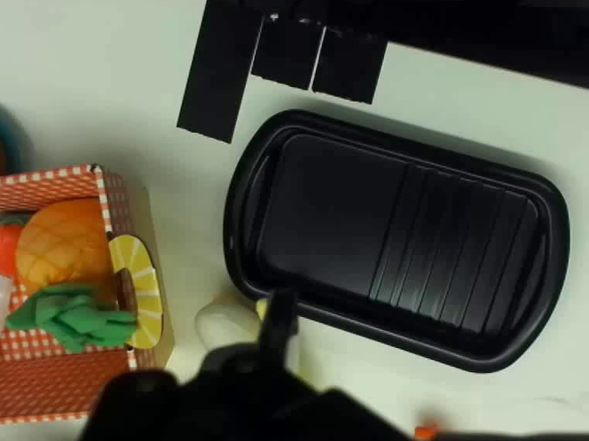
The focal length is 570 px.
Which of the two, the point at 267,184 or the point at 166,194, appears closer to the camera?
the point at 267,184

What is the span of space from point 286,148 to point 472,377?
0.235m

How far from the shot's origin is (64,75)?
504 millimetres

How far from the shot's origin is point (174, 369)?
50.8 cm

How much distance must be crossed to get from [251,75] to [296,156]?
74 millimetres

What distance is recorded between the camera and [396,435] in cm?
8.7

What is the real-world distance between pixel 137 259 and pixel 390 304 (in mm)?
195

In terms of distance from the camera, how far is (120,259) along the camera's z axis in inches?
15.55

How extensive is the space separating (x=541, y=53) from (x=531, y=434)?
81.2 cm

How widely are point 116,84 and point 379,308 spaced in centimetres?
28.7

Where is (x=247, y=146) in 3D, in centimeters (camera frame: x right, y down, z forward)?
(-3.6, -5.7, 44.8)

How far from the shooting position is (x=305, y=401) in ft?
0.316

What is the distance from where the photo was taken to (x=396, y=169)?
1.419 feet

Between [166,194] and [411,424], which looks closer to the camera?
[411,424]

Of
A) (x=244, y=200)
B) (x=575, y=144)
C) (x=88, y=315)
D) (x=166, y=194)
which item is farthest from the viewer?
(x=166, y=194)

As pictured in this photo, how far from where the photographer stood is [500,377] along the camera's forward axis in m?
0.434

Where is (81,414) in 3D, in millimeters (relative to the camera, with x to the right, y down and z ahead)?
(-154, 141, 423)

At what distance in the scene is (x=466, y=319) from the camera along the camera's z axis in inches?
16.99

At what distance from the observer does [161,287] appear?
0.499 meters

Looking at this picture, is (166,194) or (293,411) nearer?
(293,411)

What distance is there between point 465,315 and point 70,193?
317 mm

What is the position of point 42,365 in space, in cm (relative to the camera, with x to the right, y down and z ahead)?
(-22.3, 13.0, 52.1)

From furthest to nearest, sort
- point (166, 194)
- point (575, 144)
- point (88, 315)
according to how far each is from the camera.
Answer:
point (166, 194), point (575, 144), point (88, 315)
